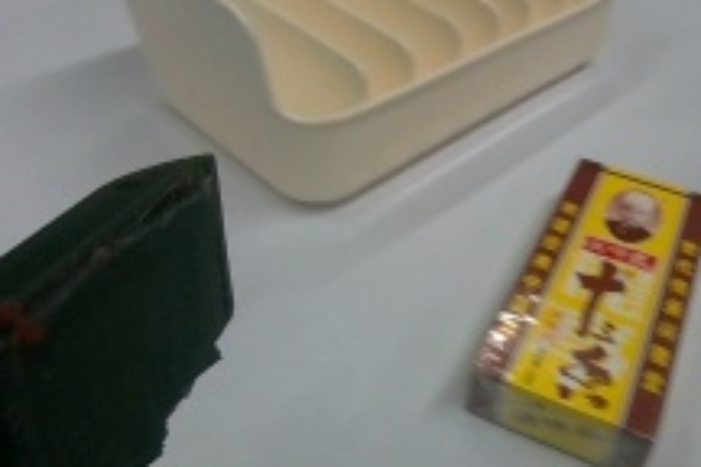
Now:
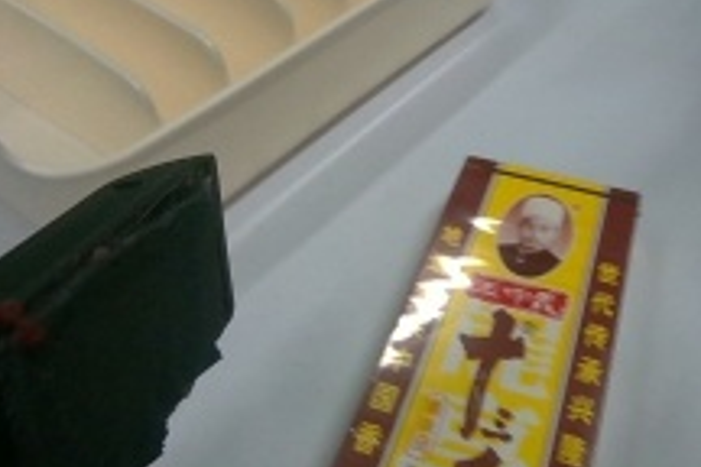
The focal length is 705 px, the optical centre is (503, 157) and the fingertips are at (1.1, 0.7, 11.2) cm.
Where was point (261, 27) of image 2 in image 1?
[438, 41]
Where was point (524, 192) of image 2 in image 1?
[624, 187]
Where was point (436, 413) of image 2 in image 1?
[559, 319]
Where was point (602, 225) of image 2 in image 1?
[684, 216]
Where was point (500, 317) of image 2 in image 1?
[606, 265]
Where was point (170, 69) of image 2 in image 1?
[375, 59]
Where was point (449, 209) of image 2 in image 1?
[566, 192]
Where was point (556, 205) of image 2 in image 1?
[649, 199]
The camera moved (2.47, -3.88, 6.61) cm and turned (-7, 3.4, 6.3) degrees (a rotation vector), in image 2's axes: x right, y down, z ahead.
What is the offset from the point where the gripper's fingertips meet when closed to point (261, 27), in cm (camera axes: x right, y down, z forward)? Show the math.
Same point in image 1: (438, 41)
Lens distortion: small
Without the rotation = (438, 41) rotated by (7, -3.4, -6.3) degrees = (375, -40)
Disparity in x = 375 - 261 = 114 px
Pixels from centre = 375 - 503 = -128 px
Depth = (focal length * move right - pixels from centre * move ahead) / disparity = (705 * 2.47 - (-128) * 6.61) / 114 = (1741.35 - (-846.08)) / 114 = 2587.43 / 114 = 22.7 cm
Right of the camera = (x - centre x) * depth / focal length = (261 - 503) * 22.7 / 705 = -7.8 cm
Down from the camera = (y - centre y) * depth / focal length = (27 - 157) * 22.7 / 705 = -4.2 cm
From the fingertips = (right, down, depth) - fingertips = (-7.8, -4.2, 22.7) - (1.1, 0.7, 11.2) = (-8.9, -4.9, 11.5) cm
Is that point where the fingertips would close? no
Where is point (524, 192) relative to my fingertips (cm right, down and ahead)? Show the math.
Same point in image 1: (624, 187)
Lens distortion: small
Without the rotation = (624, 187) rotated by (7, -3.4, -6.3) degrees = (579, 90)
Disparity in y = 90 - 192 = -102 px
Pixels from centre = 90 - 157 = -67 px
Depth = (focal length * move down - pixels from centre * move ahead) / disparity = (705 * (-3.88) - (-67) * 6.61) / (-102) = (-2735.4 - (-442.87)) / (-102) = -2292.53 / (-102) = 22.5 cm
Right of the camera = (x - centre x) * depth / focal length = (524 - 503) * 22.5 / 705 = 0.7 cm
Down from the camera = (y - centre y) * depth / focal length = (192 - 157) * 22.5 / 705 = 1.1 cm
From the fingertips = (right, down, depth) - fingertips = (0.7, 1.1, 22.5) - (1.1, 0.7, 11.2) = (-0.4, 0.4, 11.3) cm
Is that point where the fingertips would close? no
